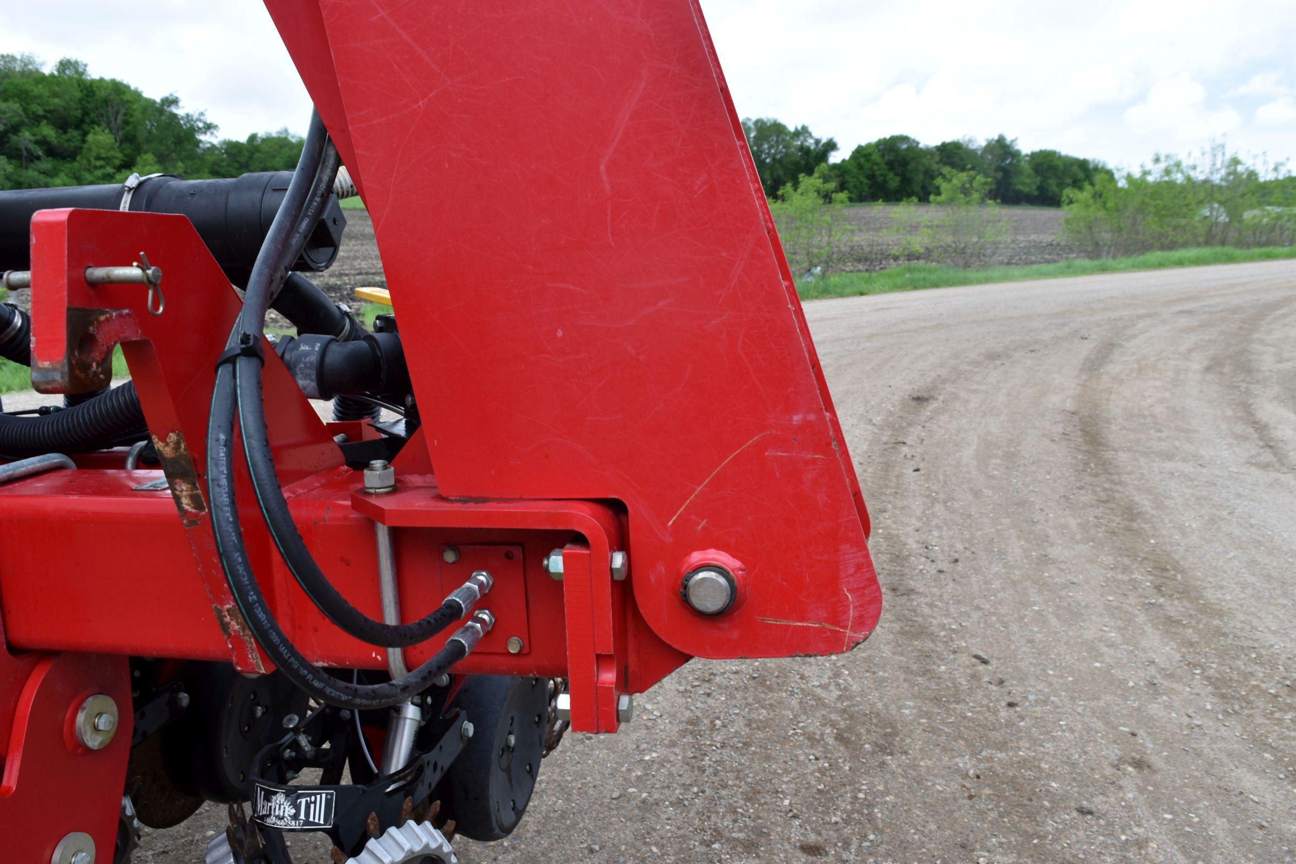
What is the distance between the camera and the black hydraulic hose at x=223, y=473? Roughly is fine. About 1.1 metres.
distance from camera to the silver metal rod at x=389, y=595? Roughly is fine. The camera is 1.3 metres from the silver metal rod at x=389, y=595.
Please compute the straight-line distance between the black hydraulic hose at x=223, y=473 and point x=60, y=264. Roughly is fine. roughly 0.2 metres
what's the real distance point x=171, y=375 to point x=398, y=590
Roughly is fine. Approximately 0.3 metres.
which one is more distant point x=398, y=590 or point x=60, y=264 Point x=398, y=590 is deeper.
